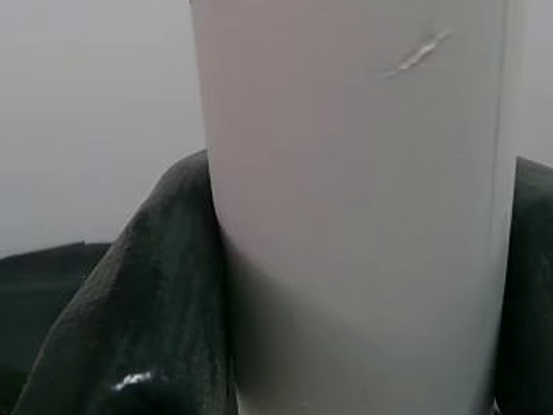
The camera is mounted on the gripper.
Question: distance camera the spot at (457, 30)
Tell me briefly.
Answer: Depth: 5.8 cm.

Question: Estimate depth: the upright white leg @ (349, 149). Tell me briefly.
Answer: Looks like 6.2 cm.

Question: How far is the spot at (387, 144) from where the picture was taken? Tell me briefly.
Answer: I'd estimate 6.1 cm.

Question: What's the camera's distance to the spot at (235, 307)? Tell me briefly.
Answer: It's about 7.8 cm away.

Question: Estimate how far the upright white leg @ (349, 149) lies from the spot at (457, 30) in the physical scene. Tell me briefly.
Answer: Estimated: 1.4 cm.

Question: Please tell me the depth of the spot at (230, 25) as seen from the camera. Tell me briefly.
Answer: The depth is 6.3 cm.

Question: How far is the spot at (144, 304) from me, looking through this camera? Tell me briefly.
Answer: Close to 6.2 cm.

